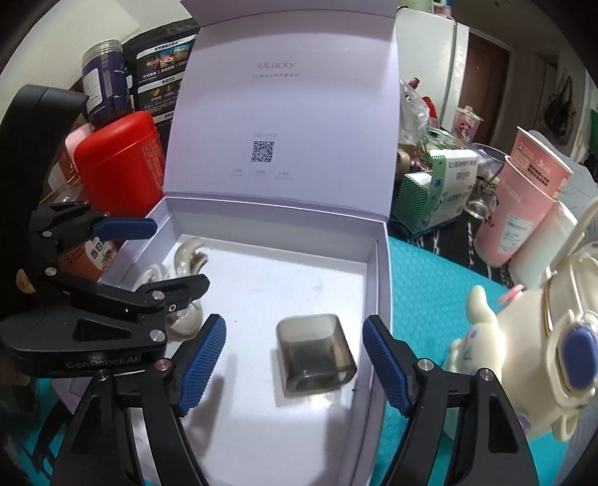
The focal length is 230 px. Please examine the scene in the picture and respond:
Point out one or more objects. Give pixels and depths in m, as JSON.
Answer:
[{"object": "smoky translucent case", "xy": [316, 355], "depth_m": 0.127}, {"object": "upright lid", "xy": [292, 112], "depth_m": 0.167}, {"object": "teal mat", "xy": [430, 284], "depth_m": 0.199}]

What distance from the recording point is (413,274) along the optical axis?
0.678 feet

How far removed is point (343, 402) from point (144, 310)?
139 millimetres

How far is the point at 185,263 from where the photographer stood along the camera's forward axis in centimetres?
18.2

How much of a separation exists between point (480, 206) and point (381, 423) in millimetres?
374

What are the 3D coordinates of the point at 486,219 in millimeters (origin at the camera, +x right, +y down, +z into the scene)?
(245, -45, 215)

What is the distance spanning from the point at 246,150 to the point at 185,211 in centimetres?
9.3

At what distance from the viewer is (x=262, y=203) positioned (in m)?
0.19

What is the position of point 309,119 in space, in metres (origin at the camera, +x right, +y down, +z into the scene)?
(0.012, -0.112, 0.165)

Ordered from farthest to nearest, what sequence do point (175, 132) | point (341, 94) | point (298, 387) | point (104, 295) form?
point (175, 132) → point (341, 94) → point (298, 387) → point (104, 295)

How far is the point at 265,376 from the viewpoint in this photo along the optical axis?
0.496 feet

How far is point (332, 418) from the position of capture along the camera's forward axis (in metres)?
0.13

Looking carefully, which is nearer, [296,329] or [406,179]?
[296,329]

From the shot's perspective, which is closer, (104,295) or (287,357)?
(104,295)

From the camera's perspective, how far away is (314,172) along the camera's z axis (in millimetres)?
176

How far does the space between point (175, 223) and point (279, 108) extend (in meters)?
0.16

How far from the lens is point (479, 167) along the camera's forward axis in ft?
0.77

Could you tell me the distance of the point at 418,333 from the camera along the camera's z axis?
17.0cm
